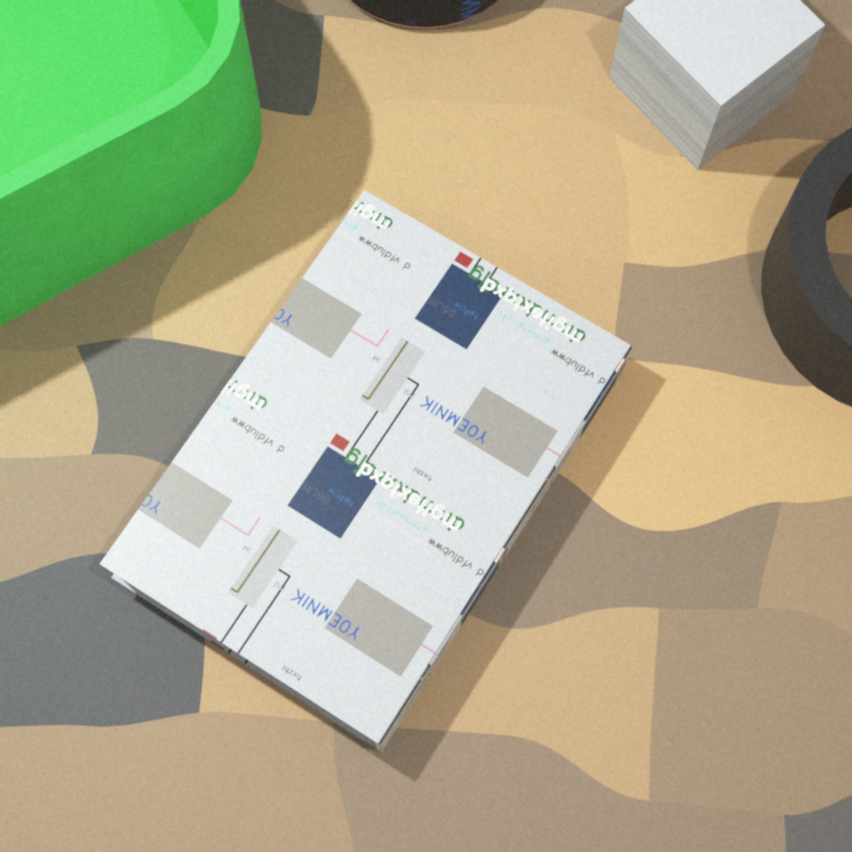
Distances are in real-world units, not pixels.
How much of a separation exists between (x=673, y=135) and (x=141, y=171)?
8.27 inches

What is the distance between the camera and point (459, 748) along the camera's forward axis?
1.898ft

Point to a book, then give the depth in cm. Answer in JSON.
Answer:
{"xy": [369, 468], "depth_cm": 58.4}

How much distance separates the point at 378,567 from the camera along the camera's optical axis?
1.882 ft

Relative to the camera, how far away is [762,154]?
0.648 m

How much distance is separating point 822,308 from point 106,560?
268 mm

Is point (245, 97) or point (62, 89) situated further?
point (62, 89)

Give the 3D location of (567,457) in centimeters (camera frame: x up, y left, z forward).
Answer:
(-1.2, -5.2, 60.5)

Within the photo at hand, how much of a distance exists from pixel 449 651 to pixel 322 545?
0.061 m

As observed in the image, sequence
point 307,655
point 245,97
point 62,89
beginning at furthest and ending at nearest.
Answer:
1. point 62,89
2. point 245,97
3. point 307,655

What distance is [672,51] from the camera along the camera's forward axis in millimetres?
602

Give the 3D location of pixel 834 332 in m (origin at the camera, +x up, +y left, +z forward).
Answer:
(0.033, -0.144, 0.575)

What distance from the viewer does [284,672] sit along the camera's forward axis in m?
0.562

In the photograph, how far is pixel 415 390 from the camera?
23.35 inches

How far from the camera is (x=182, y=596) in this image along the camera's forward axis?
0.570m

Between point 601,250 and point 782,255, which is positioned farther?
point 601,250

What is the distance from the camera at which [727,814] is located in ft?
1.877

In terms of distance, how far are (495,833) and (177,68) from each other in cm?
32.3
